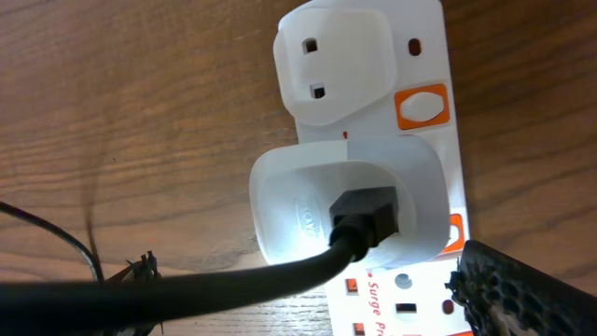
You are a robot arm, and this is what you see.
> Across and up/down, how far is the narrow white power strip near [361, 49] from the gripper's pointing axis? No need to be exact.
right: 3 cm; up: 6 cm
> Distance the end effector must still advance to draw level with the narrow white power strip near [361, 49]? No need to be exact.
6 cm
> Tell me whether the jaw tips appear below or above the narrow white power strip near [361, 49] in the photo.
below
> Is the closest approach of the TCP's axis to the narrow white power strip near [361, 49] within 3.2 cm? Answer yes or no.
no
